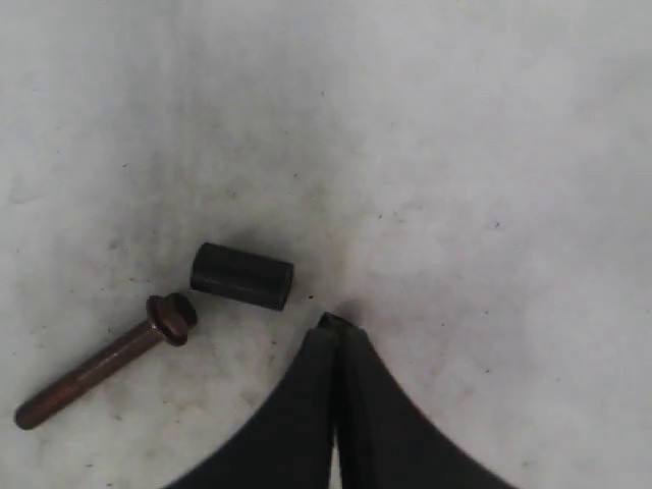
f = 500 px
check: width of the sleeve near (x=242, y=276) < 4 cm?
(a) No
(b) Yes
b

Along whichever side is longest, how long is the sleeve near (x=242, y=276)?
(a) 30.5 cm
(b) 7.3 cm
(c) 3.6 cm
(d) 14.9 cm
c

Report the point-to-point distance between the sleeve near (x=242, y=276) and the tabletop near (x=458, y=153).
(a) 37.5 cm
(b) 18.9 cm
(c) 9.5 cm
c

